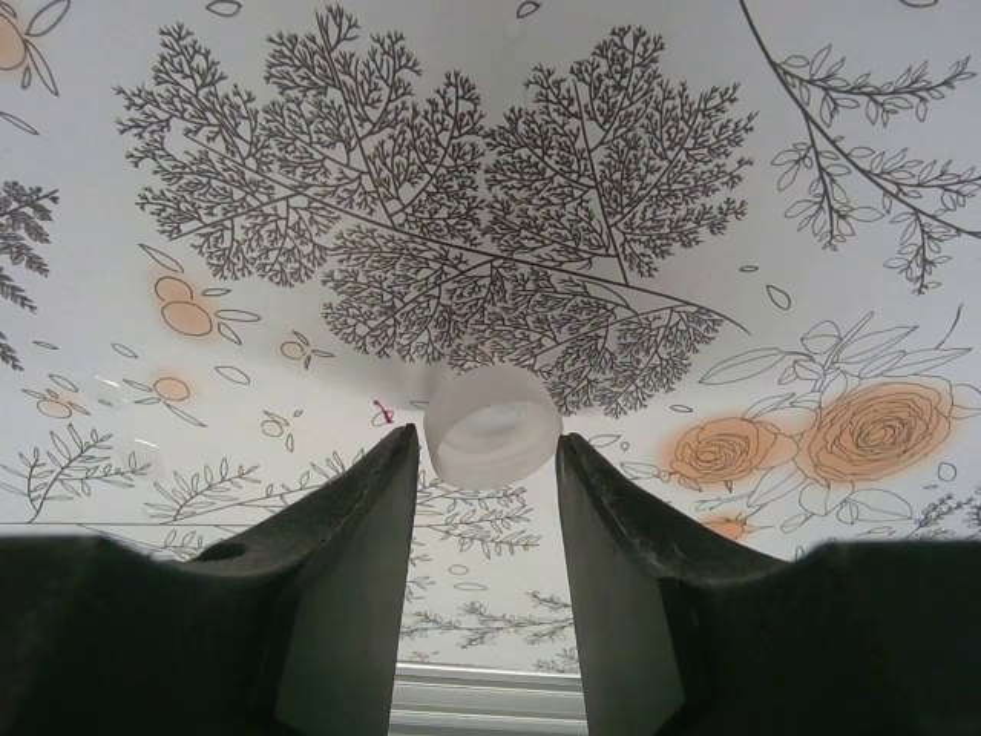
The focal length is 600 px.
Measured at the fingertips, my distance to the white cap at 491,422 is 10 mm.
